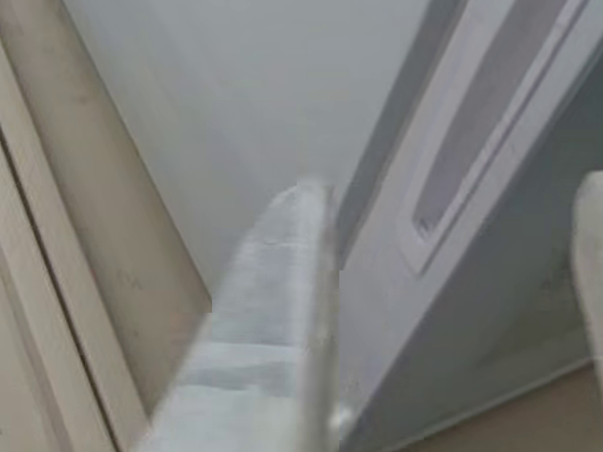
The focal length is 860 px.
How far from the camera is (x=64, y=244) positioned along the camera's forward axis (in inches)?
17.25

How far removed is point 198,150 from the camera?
1.345 ft

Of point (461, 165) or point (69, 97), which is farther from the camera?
point (69, 97)

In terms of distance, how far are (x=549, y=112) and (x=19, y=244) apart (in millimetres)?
300

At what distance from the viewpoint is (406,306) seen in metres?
0.281

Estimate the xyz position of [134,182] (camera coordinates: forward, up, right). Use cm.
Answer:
(48.8, 2.3, -9.0)

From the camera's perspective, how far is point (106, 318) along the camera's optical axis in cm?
41.8

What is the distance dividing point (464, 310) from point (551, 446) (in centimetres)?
20.9

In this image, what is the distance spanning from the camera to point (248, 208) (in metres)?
0.372

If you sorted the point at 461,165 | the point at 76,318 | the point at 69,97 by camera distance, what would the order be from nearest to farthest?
1. the point at 461,165
2. the point at 76,318
3. the point at 69,97

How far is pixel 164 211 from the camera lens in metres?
0.480

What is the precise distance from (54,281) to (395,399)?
182mm

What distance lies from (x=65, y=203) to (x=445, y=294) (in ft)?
0.871

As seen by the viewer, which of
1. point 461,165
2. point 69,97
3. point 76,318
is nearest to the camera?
point 461,165

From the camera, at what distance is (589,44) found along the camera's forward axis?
0.190 meters

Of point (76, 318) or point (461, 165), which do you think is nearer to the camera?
point (461, 165)

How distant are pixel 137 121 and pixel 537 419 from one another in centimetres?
27.0

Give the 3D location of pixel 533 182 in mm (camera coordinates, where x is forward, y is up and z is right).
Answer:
(231, 12, 62)

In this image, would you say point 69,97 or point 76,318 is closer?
point 76,318

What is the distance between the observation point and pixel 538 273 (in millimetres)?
301

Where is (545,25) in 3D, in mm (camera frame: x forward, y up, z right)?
(199, 46, 56)

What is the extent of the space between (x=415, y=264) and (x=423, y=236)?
0.012 metres

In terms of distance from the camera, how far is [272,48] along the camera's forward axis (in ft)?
1.035
